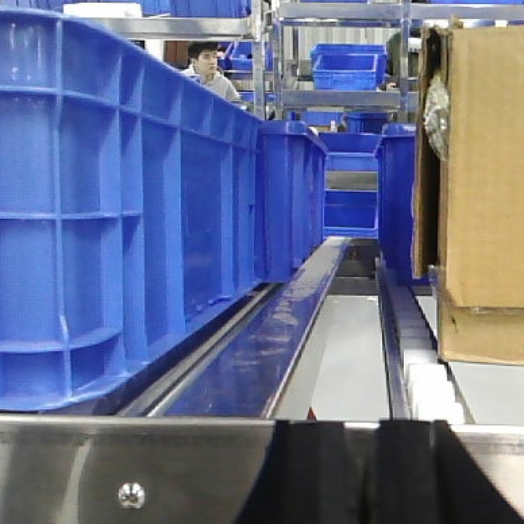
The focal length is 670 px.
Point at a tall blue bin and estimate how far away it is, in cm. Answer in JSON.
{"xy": [77, 200], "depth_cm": 28.9}
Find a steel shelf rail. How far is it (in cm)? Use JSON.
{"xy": [91, 505], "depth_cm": 21.0}
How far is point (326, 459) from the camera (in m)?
0.099
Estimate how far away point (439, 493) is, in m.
0.092
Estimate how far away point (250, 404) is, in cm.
30.4
